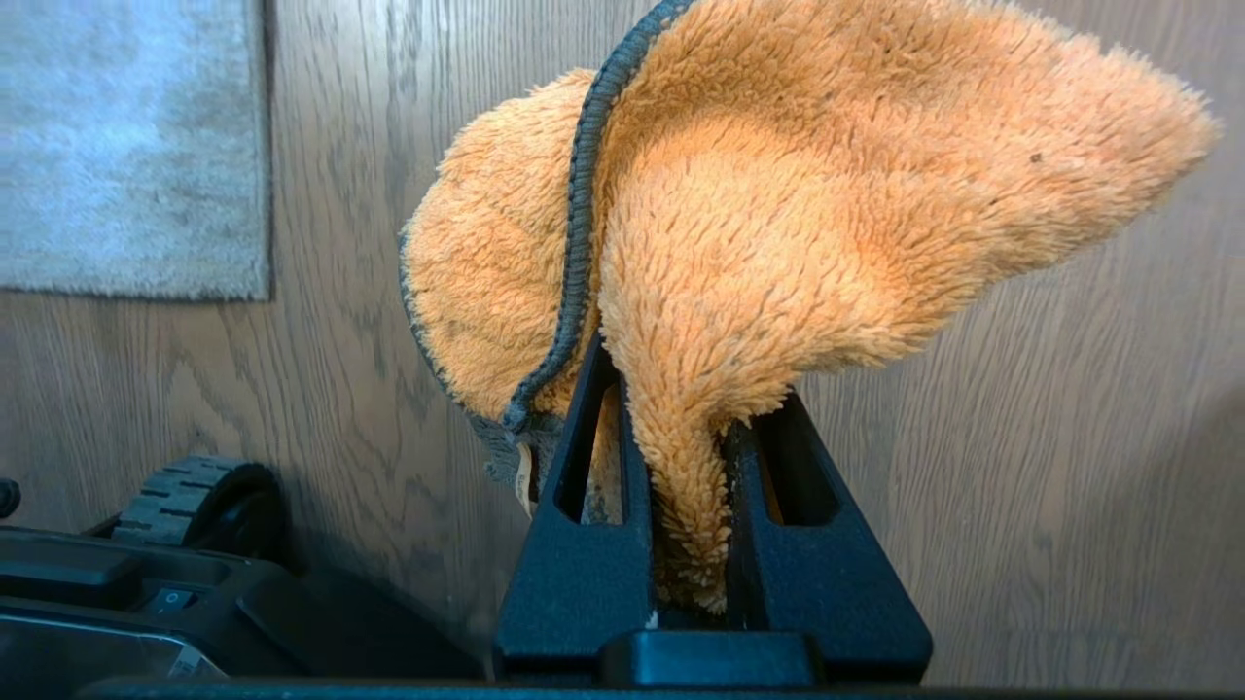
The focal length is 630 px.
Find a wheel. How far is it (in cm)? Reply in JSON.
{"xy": [205, 507], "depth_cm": 44.6}
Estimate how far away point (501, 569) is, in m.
0.558
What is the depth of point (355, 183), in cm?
50.3
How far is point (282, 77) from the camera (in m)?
0.489
